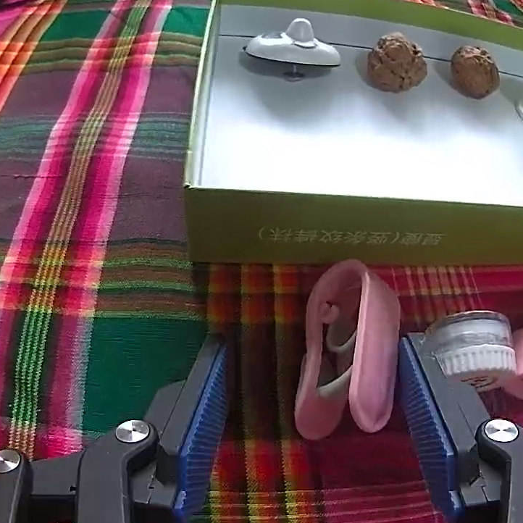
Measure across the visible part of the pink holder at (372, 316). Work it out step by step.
Physical span ≈ 4.3 cm
Opposite edges: (343, 413), (358, 262)
Apparent span = √((358 − 343)² + (413 − 262)²) = 152 px
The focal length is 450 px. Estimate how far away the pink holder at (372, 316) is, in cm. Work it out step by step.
Depth = focal length × physical span / apparent span = 450 × 4.3 / 152 = 12.7 cm
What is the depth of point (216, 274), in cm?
14.0
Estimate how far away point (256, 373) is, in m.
0.125
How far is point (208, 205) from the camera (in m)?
0.118
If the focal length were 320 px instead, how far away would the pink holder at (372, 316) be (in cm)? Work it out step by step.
Depth = focal length × physical span / apparent span = 320 × 4.3 / 152 = 9.1 cm
